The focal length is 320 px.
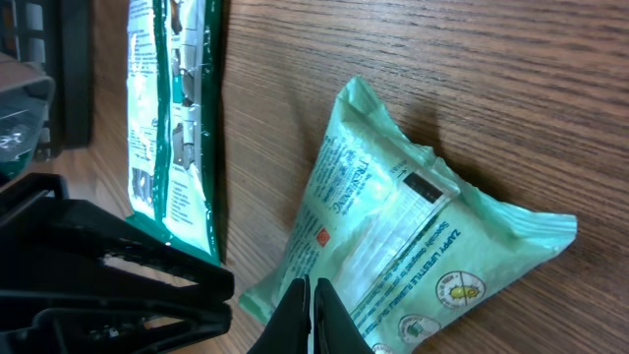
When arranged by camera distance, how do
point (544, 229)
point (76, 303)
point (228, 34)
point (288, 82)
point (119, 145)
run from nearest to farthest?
point (544, 229), point (76, 303), point (288, 82), point (228, 34), point (119, 145)

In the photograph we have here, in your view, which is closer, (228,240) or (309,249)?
(309,249)

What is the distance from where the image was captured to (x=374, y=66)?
0.133 m

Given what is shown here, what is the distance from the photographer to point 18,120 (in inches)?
4.16

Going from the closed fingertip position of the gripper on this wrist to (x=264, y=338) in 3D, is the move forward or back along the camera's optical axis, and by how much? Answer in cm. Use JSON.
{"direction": "back", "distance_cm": 3.5}

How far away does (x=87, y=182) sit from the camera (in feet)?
1.594

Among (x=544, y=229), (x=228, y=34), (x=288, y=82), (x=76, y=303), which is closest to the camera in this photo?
(x=544, y=229)

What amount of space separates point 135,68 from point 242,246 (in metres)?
0.179

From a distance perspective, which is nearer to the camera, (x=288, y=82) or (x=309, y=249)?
(x=309, y=249)

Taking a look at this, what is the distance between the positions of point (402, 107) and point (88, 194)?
0.530 m

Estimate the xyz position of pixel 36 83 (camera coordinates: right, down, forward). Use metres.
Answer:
(-0.090, -0.031, 0.104)

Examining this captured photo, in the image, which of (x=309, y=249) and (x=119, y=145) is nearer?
(x=309, y=249)

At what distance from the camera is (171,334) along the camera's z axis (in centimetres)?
13.1

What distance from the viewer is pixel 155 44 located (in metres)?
0.242

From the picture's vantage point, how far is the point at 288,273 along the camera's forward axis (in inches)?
4.94

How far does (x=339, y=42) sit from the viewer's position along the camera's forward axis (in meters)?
0.143

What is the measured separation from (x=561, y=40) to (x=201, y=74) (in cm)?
18.2

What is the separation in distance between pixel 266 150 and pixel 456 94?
10.7 centimetres

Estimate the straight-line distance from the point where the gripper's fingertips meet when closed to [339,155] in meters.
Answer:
0.043

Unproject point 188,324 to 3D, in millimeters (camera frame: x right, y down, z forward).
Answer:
(-51, 61, 132)

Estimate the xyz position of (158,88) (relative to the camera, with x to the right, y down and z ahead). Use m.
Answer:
(-0.120, -0.069, 0.249)

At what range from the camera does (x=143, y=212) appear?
0.291 m

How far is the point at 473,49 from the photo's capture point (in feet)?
0.351

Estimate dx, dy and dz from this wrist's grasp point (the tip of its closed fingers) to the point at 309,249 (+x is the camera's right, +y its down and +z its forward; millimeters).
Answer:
(-1, -9, 20)

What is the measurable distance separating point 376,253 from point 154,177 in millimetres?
225

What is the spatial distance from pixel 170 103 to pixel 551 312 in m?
0.245

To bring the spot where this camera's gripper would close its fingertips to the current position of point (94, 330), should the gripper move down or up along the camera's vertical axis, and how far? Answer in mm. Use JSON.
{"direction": "down", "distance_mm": 31}
